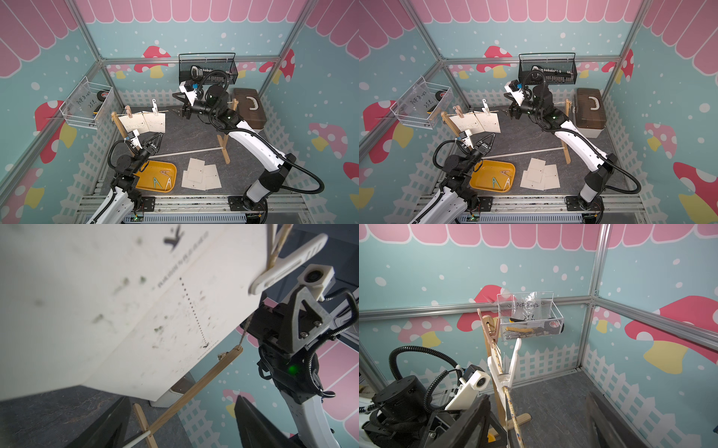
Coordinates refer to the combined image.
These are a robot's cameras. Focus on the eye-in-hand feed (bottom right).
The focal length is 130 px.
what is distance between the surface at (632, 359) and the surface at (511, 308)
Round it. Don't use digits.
Fifty-six centimetres

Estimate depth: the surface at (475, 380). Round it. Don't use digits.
Twenty-five centimetres

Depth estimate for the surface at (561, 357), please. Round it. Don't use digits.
Eighty-two centimetres

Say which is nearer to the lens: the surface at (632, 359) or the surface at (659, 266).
The surface at (659, 266)

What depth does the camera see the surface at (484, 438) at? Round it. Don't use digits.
Nine centimetres

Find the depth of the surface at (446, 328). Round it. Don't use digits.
Fifty-four centimetres

